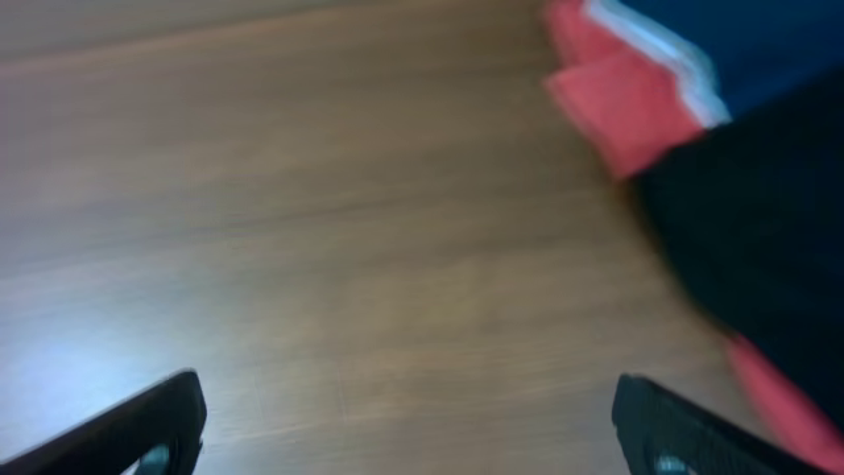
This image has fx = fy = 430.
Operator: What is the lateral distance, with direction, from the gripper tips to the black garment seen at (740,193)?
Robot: 22.9 centimeters to the right.
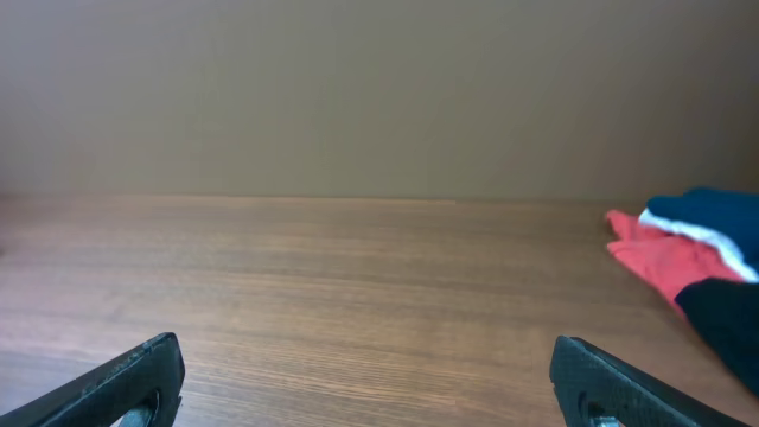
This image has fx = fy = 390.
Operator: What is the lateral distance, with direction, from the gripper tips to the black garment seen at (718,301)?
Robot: 28.4 centimeters to the right.
